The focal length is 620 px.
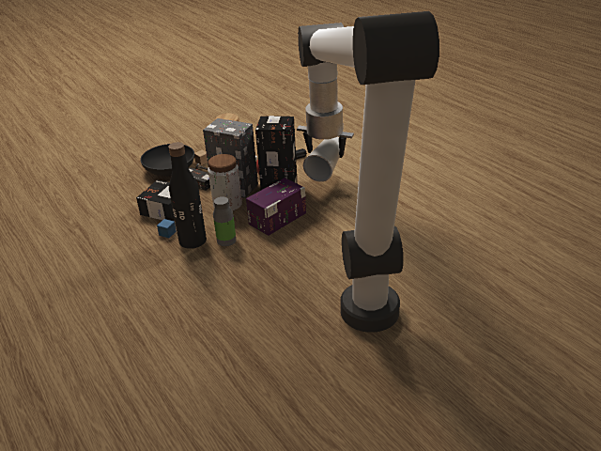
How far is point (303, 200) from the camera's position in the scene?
54.64 inches

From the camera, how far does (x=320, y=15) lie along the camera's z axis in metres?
2.671

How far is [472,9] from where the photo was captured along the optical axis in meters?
2.647

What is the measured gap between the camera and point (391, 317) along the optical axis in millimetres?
1083

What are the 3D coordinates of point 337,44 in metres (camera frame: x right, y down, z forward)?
(0.058, -0.284, 0.969)

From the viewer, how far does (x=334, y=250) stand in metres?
1.295

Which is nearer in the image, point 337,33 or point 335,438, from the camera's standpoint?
point 335,438

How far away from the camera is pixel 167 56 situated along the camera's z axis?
2319 mm

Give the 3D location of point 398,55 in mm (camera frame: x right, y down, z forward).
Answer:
(117, -202, 735)

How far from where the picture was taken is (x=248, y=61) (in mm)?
2242

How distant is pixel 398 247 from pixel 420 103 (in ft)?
3.195

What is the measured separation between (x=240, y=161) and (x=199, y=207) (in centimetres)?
19.0

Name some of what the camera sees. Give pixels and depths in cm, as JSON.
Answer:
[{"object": "bowl", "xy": [162, 160], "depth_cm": 163.4}, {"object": "jar", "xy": [224, 179], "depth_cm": 137.4}, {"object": "box", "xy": [276, 149], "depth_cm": 139.1}]

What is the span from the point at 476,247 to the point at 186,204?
23.84 inches

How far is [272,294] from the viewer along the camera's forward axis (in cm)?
118.8

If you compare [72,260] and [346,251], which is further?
[72,260]

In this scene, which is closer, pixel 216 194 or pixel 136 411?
pixel 136 411

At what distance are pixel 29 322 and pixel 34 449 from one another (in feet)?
0.969
